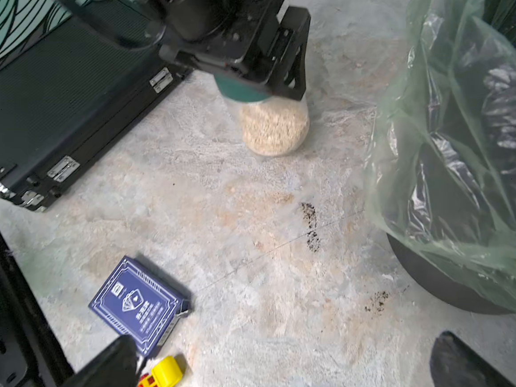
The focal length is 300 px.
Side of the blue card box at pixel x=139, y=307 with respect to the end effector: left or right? left
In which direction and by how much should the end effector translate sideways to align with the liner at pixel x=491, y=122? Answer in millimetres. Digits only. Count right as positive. +79
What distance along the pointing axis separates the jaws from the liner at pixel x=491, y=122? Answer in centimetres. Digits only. 4.7
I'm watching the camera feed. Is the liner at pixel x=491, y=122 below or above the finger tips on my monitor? above
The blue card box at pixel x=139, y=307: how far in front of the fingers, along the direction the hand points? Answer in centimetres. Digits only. 15.8
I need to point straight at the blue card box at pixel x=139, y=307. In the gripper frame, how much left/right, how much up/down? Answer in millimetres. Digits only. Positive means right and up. [-146, -163]
